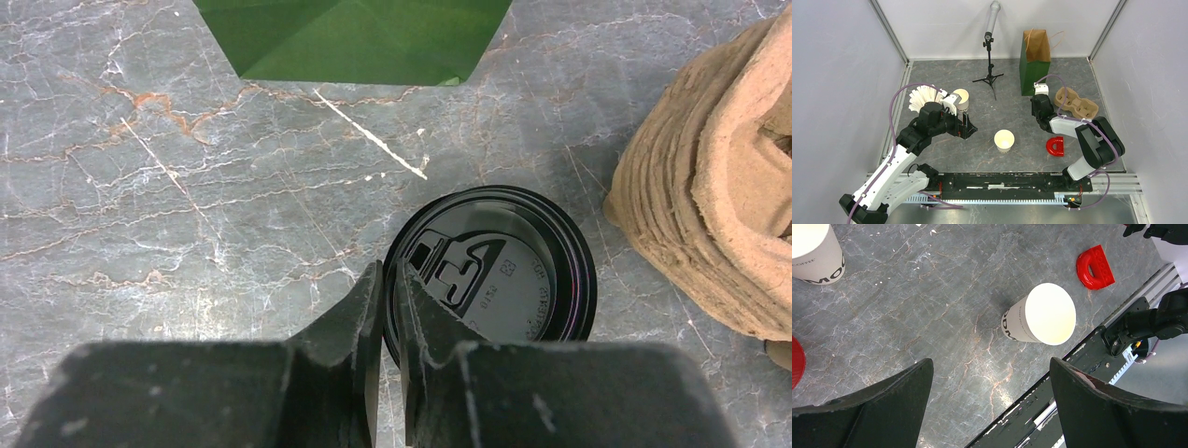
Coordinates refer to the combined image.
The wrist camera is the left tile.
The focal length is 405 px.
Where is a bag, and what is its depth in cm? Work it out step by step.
Location: (355, 38)
Endpoints: (218, 42), (489, 42)
Size in pixels = 489 - 218 = 271 px
True size ≈ 10.9 cm
Depth = focal length · true size / size in pixels = 405 · 10.9 / 271 = 16.3 cm
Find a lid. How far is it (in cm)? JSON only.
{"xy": [504, 270], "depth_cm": 17.5}
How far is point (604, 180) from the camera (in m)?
0.204
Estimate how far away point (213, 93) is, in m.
0.190
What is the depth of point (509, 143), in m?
0.201
